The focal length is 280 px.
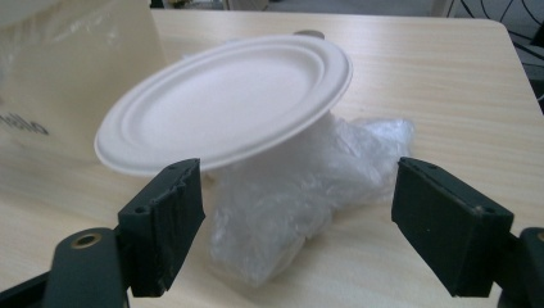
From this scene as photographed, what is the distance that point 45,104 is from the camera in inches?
8.41

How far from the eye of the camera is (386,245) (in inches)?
7.56

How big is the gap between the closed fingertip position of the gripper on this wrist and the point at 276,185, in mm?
78

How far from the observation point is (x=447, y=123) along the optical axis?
0.260 meters

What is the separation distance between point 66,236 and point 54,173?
7.9 centimetres

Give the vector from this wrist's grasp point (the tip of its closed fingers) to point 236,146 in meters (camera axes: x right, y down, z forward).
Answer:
(-0.028, -0.013, 0.039)

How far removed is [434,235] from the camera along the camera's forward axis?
0.076 m

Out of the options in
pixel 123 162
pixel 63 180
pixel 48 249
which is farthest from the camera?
pixel 63 180

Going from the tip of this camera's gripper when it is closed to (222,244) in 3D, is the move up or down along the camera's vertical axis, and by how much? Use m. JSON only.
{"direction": "down", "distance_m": 0.051}

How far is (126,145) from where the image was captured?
0.172 m

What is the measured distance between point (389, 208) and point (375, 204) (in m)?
0.010

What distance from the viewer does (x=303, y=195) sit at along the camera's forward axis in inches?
7.35

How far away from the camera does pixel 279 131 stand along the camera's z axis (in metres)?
0.153

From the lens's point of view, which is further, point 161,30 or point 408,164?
point 161,30

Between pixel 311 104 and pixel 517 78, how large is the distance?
0.277 m

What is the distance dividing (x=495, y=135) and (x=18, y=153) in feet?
1.540

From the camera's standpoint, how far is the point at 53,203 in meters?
0.243

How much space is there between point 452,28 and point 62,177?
49.8 centimetres

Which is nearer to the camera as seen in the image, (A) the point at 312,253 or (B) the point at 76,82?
(A) the point at 312,253

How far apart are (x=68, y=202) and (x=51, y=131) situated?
0.063 meters

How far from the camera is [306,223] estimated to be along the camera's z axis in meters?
0.180

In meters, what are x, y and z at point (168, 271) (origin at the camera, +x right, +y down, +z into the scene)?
(-0.026, 0.030, 0.072)

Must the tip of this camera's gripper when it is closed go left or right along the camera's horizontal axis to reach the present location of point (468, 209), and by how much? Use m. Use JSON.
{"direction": "right", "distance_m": 0.037}

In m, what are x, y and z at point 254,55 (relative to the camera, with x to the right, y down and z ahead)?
(-0.014, -0.088, 0.245)

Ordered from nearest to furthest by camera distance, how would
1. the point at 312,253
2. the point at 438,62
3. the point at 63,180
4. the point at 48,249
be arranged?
the point at 312,253, the point at 48,249, the point at 63,180, the point at 438,62

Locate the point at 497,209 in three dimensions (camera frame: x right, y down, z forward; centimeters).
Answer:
(5.2, 1.2, 6.3)

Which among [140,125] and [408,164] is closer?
[408,164]
